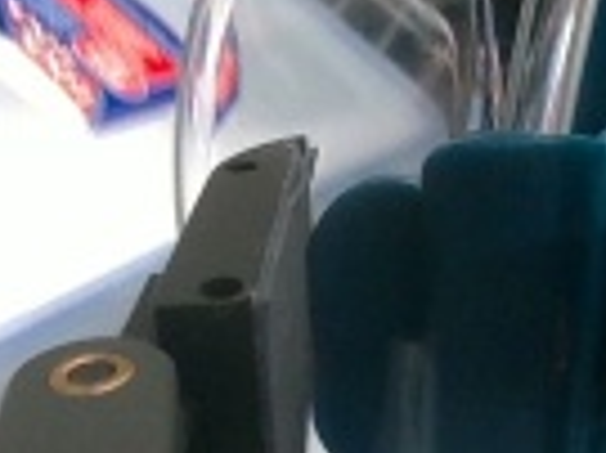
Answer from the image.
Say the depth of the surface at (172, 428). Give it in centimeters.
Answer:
7.2 centimeters
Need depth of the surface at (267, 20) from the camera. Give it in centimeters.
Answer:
16.1 centimeters
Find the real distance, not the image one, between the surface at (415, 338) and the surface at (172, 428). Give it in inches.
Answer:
1.9 inches
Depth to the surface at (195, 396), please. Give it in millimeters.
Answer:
85 millimeters
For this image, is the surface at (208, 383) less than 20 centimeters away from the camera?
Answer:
Yes
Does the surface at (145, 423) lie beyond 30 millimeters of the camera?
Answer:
Yes
